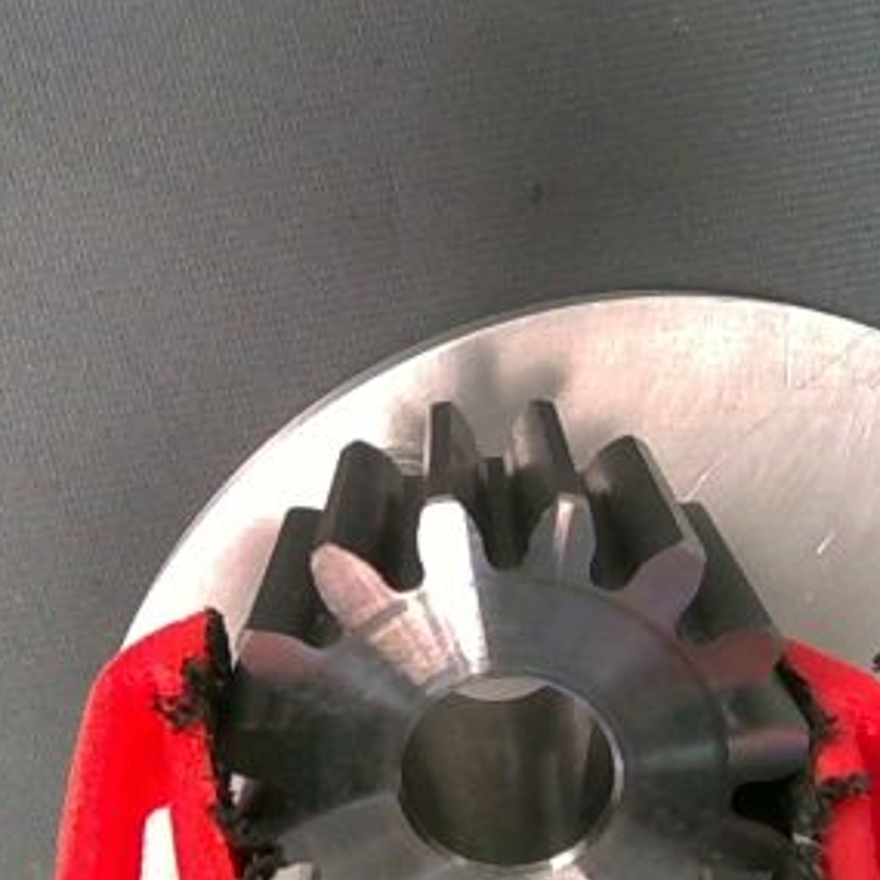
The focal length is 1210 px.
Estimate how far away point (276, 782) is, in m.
0.09
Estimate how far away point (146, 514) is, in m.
0.14
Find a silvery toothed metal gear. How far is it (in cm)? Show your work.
Position in the image: (507, 711)
Edge pixels: (241, 640), (769, 781)
Size in the image = √((769 − 241)² + (781 − 640)²) = 547 px
Physical size ≈ 3.8 cm
Depth = focal length × physical size ÷ size in the image = 1210 × 3.8 ÷ 547 = 8.4 cm
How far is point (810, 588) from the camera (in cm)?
13.6
